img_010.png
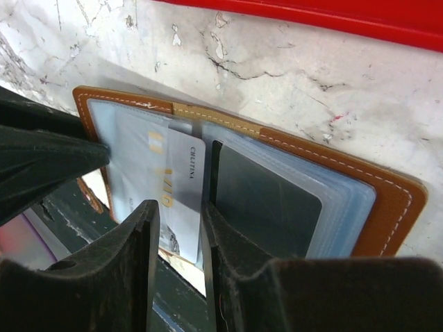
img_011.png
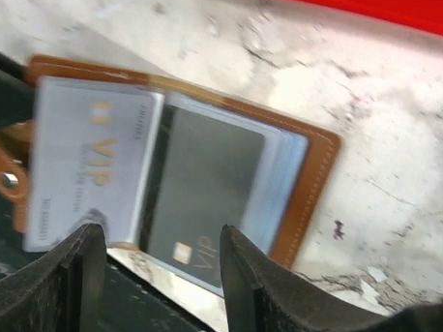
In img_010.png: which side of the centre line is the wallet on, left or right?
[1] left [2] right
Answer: 2
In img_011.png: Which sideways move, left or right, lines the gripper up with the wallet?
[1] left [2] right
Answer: 1
